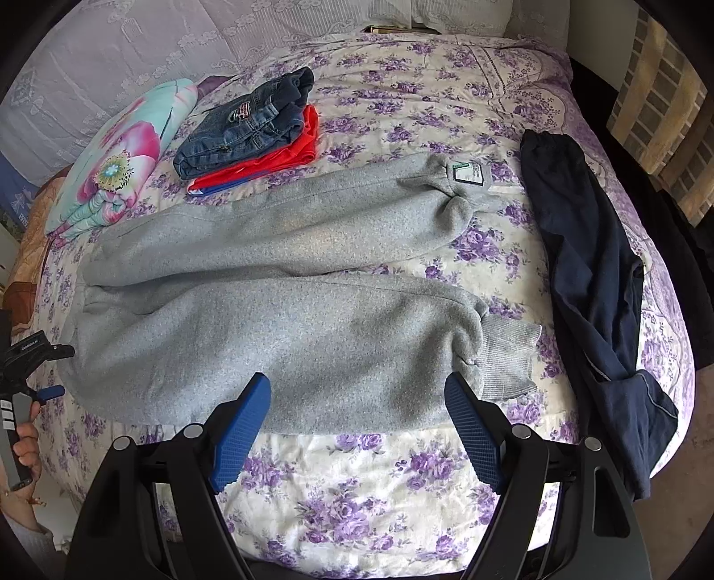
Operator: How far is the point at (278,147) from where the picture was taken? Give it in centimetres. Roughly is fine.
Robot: 35 cm
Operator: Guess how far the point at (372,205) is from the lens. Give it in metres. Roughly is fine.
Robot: 0.33 m
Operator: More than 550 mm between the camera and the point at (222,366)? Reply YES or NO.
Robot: NO
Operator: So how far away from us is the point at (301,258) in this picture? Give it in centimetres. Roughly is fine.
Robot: 27 cm
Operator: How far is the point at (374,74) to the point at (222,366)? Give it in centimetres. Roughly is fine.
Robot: 57 cm
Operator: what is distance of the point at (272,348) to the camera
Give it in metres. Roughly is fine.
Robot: 0.24 m
